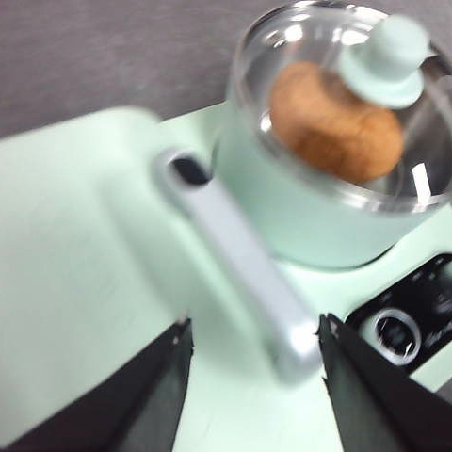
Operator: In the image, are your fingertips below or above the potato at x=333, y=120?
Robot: Below
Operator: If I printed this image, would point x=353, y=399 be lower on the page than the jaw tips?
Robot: Yes
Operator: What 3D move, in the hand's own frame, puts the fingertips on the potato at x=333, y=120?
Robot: Right: 4.4 cm, up: 4.1 cm and forward: 15.6 cm
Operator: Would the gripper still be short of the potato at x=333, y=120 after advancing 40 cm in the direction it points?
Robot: No
